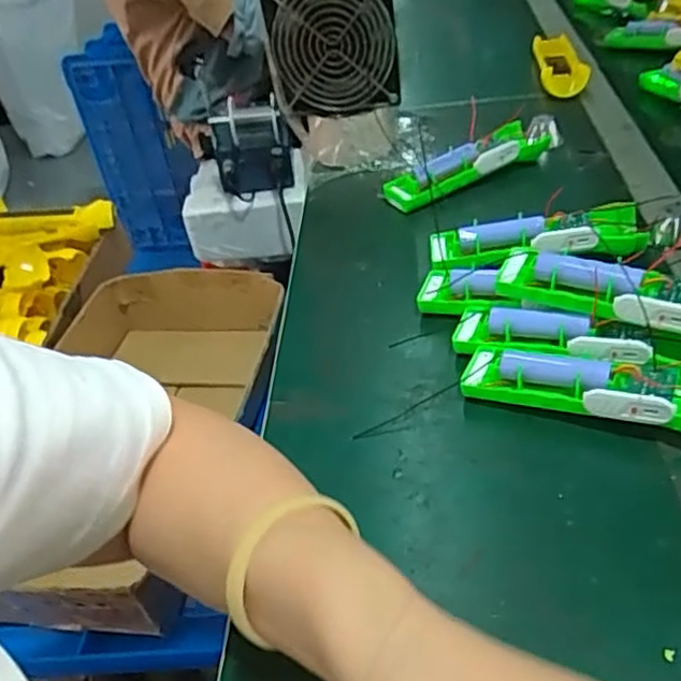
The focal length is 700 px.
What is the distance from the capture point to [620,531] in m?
0.346

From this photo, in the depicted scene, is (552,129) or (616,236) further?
(552,129)

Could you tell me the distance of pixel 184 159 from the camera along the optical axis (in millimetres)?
1979

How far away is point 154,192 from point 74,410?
1.846m

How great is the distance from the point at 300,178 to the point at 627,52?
0.480m

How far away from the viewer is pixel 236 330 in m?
0.861

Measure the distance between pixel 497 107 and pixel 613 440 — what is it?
53.3 centimetres

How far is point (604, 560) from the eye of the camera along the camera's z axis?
0.333 metres

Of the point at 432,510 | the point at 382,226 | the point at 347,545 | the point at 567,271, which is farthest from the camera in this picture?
the point at 382,226

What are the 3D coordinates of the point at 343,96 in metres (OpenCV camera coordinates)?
(0.006, -0.233, 0.727)

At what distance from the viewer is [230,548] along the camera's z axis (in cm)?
25.7

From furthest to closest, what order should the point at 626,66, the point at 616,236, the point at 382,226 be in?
the point at 626,66 → the point at 382,226 → the point at 616,236

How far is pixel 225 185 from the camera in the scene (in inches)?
43.51

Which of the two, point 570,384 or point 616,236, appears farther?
point 616,236

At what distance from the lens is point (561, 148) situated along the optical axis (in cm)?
72.1

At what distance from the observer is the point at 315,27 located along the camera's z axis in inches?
27.27

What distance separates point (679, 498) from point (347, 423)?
20.1 cm

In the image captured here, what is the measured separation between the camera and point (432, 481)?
15.61 inches

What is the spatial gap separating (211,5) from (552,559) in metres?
1.098

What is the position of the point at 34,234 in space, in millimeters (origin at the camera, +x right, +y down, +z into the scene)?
(-364, -119, 890)

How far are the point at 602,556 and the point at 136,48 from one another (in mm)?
1258

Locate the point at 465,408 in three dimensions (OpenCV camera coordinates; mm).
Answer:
(82, 46, 442)

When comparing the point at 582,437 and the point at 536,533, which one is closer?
the point at 536,533
